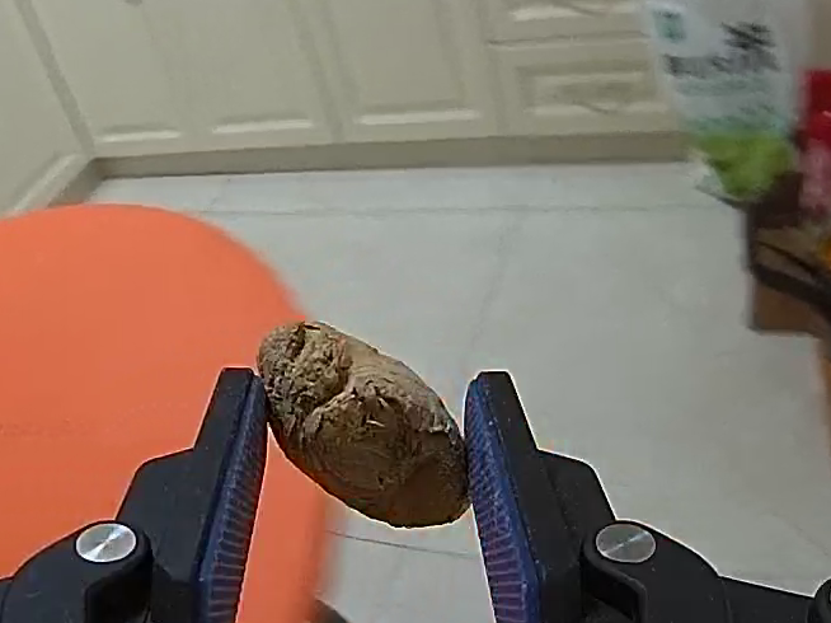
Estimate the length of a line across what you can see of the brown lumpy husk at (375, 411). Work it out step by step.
True size ≈ 2.3 cm
Endpoints: (315, 482), (411, 370)
Size in pixels = √((411 − 315)² + (482 − 370)²) = 148 px
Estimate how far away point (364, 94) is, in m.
1.67
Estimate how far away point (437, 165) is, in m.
1.72
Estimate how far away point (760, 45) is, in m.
1.19
